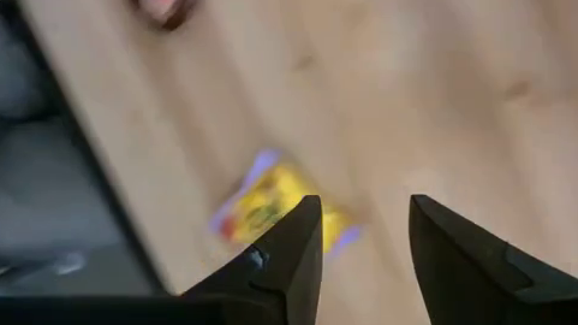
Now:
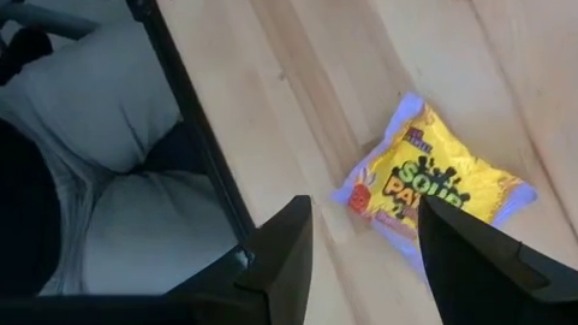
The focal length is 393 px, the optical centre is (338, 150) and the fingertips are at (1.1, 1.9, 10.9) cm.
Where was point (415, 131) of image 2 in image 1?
[270, 180]
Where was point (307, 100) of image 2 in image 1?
[185, 141]
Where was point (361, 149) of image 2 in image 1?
[229, 187]
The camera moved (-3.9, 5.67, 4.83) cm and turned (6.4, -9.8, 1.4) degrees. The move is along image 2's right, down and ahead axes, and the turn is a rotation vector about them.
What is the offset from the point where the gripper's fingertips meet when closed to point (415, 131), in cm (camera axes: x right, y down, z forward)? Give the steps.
Match in image 1: (270, 180)
Lens distortion: small
With the camera's turn undone = (270, 180) rotated by (-6.4, 9.8, -1.4) degrees = (339, 225)
Shift in y = 225 - 131 = 94 px
Pixels from centre = 225 - 150 = 75 px
Depth = (focal length * move down - pixels from centre * move ahead) / shift = (393 * 5.67 - 75 * 4.83) / 94 = (2228.31 - 362.25) / 94 = 1866.06 / 94 = 19.9 cm
Right of the camera = (x - centre x) * depth / focal length = (415 - 338) * 19.9 / 393 = 3.9 cm
Down from the camera = (y - centre y) * depth / focal length = (131 - 150) * 19.9 / 393 = -1.0 cm
From the fingertips = (right, down, depth) - fingertips = (3.9, -1.0, 19.9) - (1.1, 1.9, 10.9) = (2.8, -2.9, 9.0) cm
Between the fingers? no
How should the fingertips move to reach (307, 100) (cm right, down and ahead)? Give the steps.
Match in image 1: (185, 141)
Lens distortion: small
With the camera's turn undone = (185, 141) rotated by (-6.4, 9.8, -1.4) degrees = (258, 187)
Shift in y = 187 - 100 = 87 px
Pixels from centre = 187 - 150 = 37 px
Depth = (focal length * move down - pixels from centre * move ahead) / shift = (393 * 5.67 - 37 * 4.83) / 87 = (2228.31 - 178.71) / 87 = 2049.6 / 87 = 23.6 cm
Right of the camera = (x - centre x) * depth / focal length = (307 - 338) * 23.6 / 393 = -1.9 cm
Down from the camera = (y - centre y) * depth / focal length = (100 - 150) * 23.6 / 393 = -3.0 cm
From the fingertips = (right, down, depth) - fingertips = (-1.9, -3.0, 23.6) - (1.1, 1.9, 10.9) = (-3.0, -4.9, 12.7) cm
Between the fingers? no
